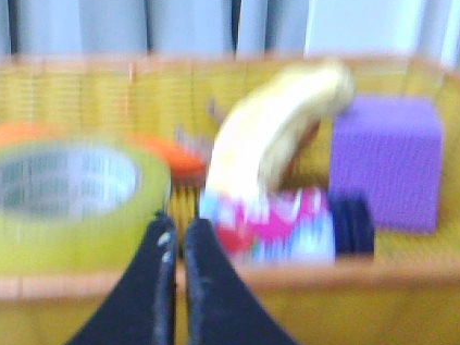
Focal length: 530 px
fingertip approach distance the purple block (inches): 7
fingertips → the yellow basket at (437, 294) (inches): 5
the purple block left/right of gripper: right
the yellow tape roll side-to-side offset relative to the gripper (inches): left 3
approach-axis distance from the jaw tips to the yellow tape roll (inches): 7
